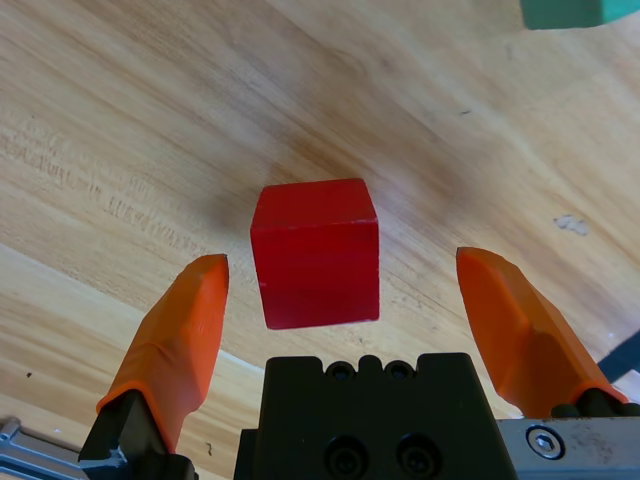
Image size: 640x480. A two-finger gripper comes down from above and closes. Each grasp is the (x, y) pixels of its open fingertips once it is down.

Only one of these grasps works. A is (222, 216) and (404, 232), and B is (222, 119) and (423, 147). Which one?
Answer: A

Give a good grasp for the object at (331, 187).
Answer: [[238, 242], [396, 231]]

